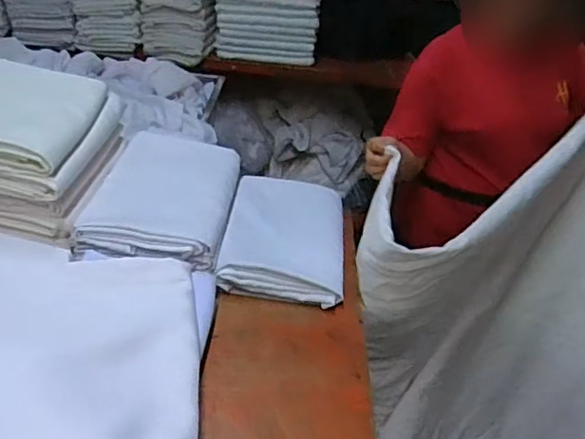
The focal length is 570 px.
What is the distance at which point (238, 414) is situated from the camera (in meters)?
0.809

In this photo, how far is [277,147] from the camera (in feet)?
9.299

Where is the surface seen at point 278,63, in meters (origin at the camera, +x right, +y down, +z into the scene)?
(-0.062, -0.672, 2.478)

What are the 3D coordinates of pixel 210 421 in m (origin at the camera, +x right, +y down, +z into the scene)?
(-0.116, 0.284, 0.800)

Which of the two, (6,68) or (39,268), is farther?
(6,68)

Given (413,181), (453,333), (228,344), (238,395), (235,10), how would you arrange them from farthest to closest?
(235,10) → (413,181) → (453,333) → (228,344) → (238,395)

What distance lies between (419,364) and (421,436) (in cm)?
16.1

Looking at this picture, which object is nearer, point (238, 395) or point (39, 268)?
point (238, 395)

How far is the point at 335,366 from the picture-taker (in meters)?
0.883

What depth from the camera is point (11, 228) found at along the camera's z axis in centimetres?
100.5

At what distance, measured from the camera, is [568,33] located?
52.74 inches

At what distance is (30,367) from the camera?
642 mm

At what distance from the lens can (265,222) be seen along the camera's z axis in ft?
3.896

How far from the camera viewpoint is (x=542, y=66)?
134.8 cm

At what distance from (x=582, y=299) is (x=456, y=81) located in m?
0.537

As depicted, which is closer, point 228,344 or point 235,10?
point 228,344

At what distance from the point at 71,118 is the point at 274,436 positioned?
0.676 meters

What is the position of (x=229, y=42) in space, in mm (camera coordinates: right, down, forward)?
(-268, -745, 2409)

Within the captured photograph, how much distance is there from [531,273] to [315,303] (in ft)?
1.749

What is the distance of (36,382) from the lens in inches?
24.37

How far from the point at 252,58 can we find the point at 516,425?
1743 mm

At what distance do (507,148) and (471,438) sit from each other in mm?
678

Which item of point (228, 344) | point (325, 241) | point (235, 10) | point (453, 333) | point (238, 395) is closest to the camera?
point (238, 395)
